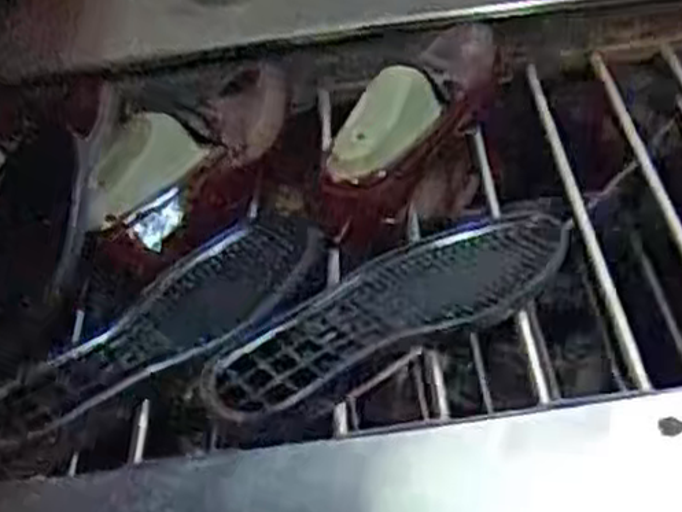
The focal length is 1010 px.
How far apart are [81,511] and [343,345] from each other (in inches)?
7.85

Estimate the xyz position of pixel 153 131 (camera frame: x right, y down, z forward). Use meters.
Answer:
(-0.141, -0.093, 0.772)

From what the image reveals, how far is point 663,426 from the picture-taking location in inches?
22.17

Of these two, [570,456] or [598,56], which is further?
[598,56]

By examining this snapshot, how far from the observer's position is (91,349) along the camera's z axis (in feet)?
2.340

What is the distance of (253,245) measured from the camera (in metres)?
0.774

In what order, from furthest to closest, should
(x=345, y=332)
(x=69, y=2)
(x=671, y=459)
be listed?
(x=69, y=2)
(x=345, y=332)
(x=671, y=459)

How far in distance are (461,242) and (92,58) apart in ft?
1.313

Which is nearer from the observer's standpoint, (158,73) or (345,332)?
(345,332)

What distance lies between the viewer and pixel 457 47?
916 mm

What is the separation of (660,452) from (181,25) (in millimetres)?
708

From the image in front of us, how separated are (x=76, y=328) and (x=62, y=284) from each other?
33mm

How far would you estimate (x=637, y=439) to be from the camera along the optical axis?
564 millimetres

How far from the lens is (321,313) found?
2.279 ft

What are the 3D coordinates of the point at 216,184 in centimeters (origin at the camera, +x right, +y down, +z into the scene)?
(-9.7, -5.5, 79.9)

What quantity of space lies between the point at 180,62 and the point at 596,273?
42.8 cm

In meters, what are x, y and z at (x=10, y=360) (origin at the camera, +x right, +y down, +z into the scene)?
(-0.231, 0.073, 0.713)

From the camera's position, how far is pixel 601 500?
0.543 metres

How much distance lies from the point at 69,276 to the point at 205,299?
9.7 cm

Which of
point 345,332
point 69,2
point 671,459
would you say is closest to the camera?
point 671,459

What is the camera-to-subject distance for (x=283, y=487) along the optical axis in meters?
0.562

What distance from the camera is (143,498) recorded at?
57.0 cm

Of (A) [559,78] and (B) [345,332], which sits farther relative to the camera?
(A) [559,78]
